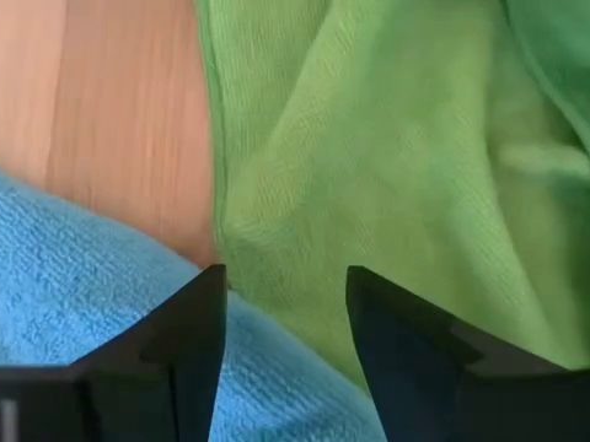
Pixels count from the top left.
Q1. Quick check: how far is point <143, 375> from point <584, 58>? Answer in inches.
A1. 6.4 in

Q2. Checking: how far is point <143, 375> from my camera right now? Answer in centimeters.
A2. 4.9 cm

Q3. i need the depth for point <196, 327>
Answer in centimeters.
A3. 6.9 cm

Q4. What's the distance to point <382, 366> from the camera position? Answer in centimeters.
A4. 8.5 cm

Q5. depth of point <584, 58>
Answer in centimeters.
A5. 13.9 cm

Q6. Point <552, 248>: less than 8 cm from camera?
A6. no

